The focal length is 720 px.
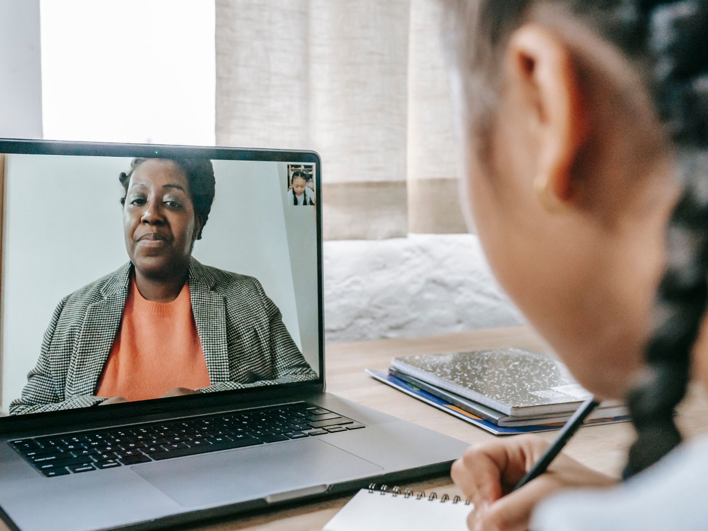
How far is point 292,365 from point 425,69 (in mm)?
796

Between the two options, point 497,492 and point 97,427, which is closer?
point 497,492

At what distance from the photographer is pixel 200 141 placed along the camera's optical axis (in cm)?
127

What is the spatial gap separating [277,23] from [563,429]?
96cm

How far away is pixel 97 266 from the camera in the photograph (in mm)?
707

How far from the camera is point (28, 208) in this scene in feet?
2.24

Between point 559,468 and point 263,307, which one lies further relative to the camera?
point 263,307

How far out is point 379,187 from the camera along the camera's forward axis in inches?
52.5

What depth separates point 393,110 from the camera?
1341 mm

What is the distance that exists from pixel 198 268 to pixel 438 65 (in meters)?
0.81

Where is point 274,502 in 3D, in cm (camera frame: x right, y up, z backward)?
(-6, -17, -51)

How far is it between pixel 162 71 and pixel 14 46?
23cm

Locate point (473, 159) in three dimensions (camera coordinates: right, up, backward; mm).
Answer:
(52, 46, -311)

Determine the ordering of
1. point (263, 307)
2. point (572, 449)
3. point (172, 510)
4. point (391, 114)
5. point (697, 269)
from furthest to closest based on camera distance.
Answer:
point (391, 114) > point (263, 307) > point (572, 449) > point (172, 510) > point (697, 269)

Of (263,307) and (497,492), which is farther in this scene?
(263,307)

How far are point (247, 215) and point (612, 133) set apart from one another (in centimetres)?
58

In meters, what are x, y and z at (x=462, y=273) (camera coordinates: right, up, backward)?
(0.23, -0.02, -1.49)

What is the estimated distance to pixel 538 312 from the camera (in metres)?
0.31

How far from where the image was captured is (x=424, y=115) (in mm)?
1408

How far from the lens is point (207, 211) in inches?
30.1

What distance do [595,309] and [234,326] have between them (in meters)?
0.53

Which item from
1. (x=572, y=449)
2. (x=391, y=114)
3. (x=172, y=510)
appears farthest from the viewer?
(x=391, y=114)

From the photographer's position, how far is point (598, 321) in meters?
0.30
